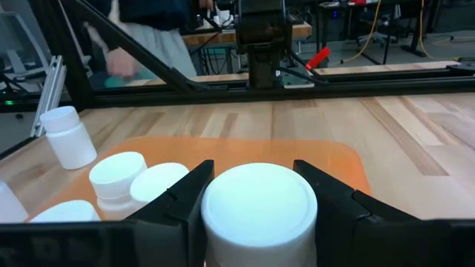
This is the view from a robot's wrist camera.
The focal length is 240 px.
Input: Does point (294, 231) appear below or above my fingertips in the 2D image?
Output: Point (294, 231) appears below the fingertips in the 2D image.
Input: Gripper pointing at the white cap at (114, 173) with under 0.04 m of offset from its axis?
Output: No.
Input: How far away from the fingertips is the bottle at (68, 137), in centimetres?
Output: It's 26.4 cm.
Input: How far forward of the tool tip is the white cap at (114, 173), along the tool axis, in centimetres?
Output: Something like 3.7 cm.
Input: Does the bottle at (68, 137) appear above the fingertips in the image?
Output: Yes.
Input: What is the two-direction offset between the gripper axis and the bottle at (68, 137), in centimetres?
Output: The gripper should go 20.4 cm to the left and 4.8 cm down.
